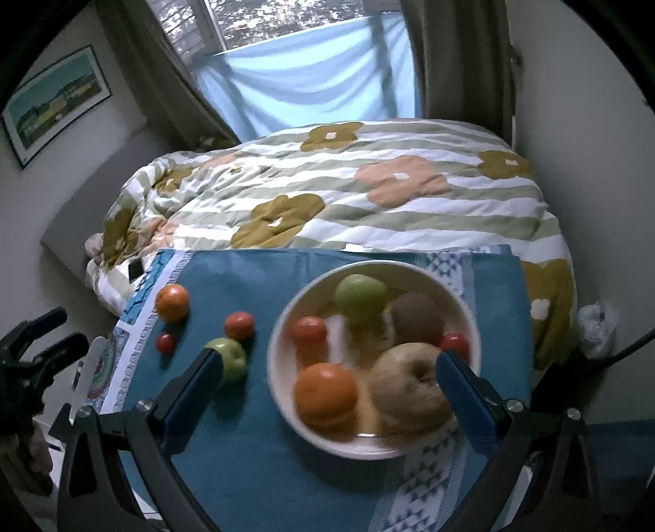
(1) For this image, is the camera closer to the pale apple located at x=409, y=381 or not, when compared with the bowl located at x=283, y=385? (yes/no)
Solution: Yes
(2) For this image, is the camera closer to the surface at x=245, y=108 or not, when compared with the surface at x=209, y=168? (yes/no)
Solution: No
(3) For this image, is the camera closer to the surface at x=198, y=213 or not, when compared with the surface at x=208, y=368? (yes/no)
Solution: No
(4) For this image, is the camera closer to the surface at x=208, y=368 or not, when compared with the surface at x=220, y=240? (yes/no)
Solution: Yes
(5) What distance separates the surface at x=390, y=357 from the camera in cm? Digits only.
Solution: 18.1
